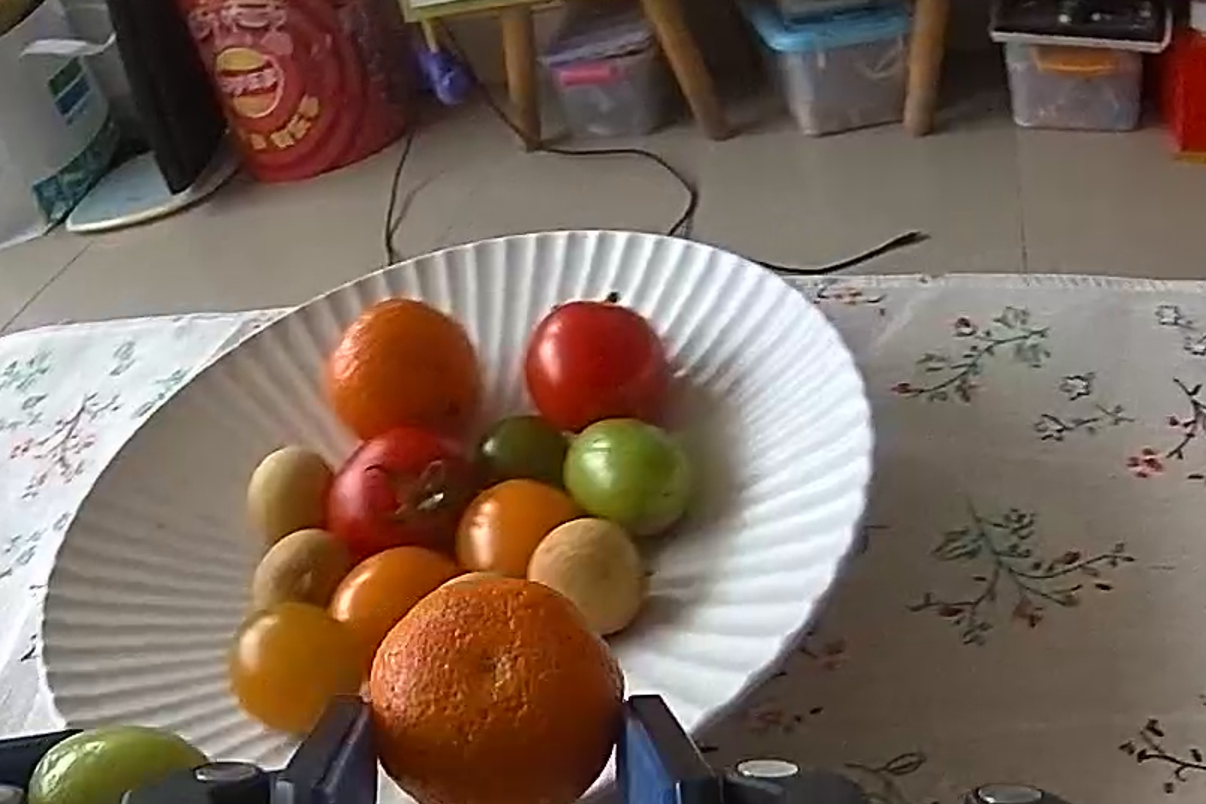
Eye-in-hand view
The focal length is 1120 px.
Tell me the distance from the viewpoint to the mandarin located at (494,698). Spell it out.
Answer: Thirteen centimetres
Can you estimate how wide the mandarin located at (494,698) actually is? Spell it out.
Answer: Three centimetres
